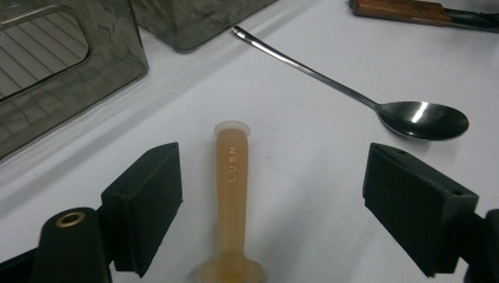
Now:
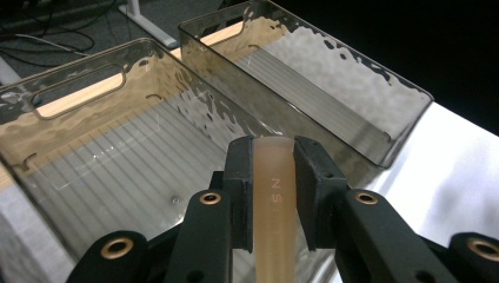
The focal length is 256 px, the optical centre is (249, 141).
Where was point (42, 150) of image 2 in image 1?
out of view
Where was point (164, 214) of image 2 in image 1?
out of view
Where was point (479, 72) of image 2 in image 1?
out of view
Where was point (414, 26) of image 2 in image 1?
out of view
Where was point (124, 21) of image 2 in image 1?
out of view
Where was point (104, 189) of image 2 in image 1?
out of view
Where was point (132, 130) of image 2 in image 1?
out of view
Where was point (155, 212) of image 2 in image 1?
out of view
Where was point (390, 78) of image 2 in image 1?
out of view
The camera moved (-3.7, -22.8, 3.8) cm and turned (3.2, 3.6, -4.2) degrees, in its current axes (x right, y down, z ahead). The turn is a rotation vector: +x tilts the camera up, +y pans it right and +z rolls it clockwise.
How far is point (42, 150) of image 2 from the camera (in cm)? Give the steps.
In image 1: out of view, so can't triangulate
Depth ≈ 24.1 cm
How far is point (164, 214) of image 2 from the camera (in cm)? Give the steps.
In image 1: out of view, so can't triangulate
Depth ≈ 22.9 cm
